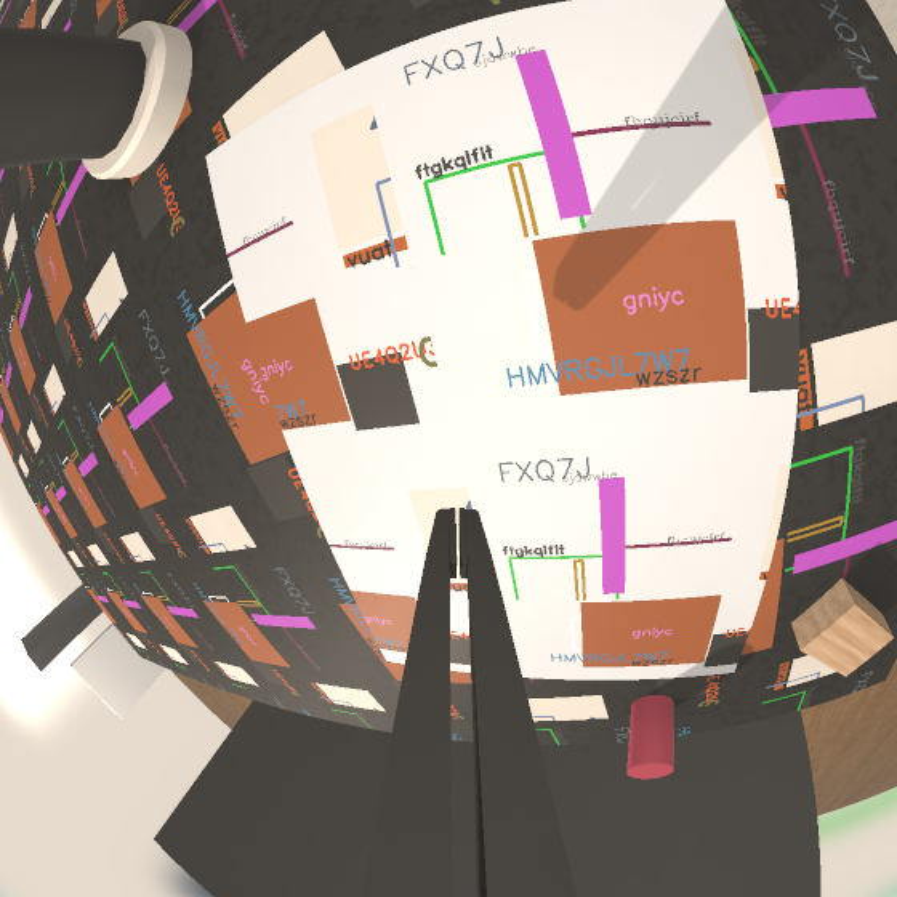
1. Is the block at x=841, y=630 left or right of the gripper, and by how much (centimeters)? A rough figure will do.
right: 18
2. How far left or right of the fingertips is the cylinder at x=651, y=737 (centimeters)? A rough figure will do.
right: 10
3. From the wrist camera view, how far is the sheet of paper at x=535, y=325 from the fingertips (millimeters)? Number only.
65
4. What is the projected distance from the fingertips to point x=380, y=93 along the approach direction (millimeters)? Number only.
61
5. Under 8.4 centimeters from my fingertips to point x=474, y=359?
Yes.
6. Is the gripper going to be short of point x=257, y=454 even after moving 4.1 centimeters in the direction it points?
Yes.
